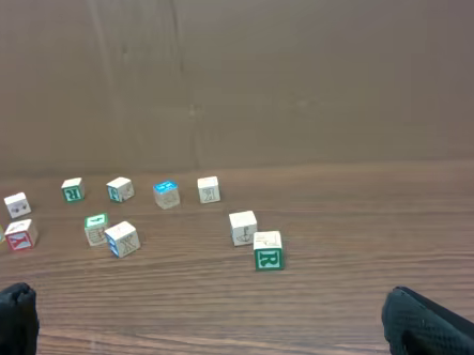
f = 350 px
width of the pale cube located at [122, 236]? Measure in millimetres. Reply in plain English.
It measures about 35 millimetres.
